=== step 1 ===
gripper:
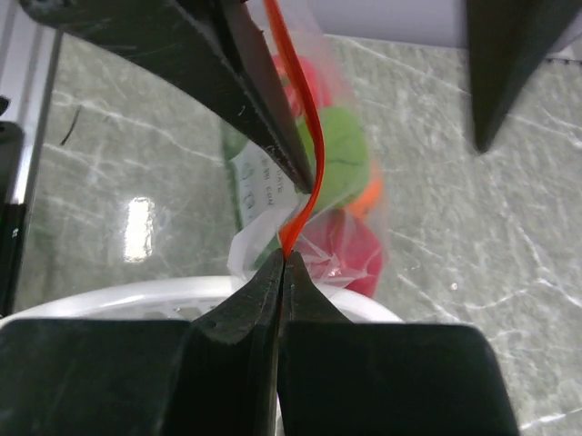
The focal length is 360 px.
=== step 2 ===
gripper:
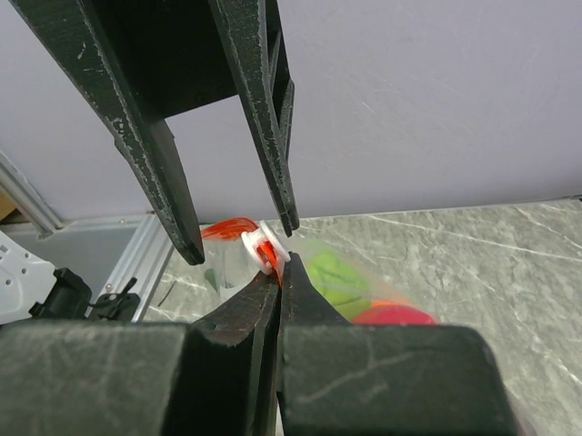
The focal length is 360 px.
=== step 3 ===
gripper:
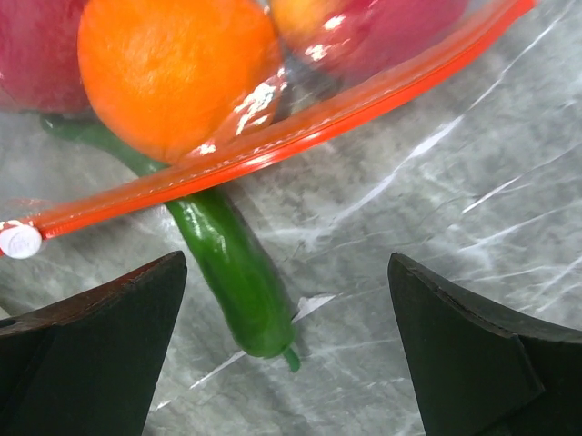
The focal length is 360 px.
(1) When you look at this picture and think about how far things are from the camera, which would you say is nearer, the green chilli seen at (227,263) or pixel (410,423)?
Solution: The green chilli seen at (227,263).
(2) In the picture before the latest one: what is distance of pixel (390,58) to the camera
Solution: Approx. 46.8 cm.
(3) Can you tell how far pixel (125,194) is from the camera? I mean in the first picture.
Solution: Approx. 35.6 cm.
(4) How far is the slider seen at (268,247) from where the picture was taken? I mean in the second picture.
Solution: Approx. 13.3 cm.
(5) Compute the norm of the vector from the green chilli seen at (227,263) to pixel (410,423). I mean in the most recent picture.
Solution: Approx. 14.1 cm.
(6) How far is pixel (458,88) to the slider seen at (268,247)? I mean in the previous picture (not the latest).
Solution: Approx. 46.5 cm.
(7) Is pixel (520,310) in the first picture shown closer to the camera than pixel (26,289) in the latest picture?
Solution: Nope.
